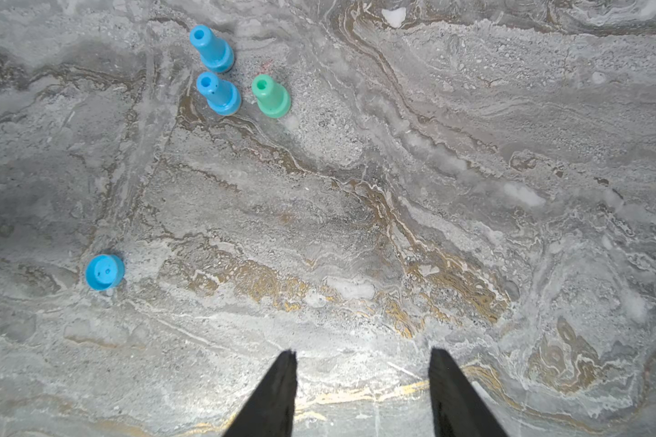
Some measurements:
Quick one: is the gripper right or left of the blue cap seen at (103, 273) in the frame? Format: JSON
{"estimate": "right"}
Would advancing the gripper 0.27 m along its pointing direction carry the fingertips beyond the point level with the blue cap seen at (103, 273)? Format: JSON
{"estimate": true}
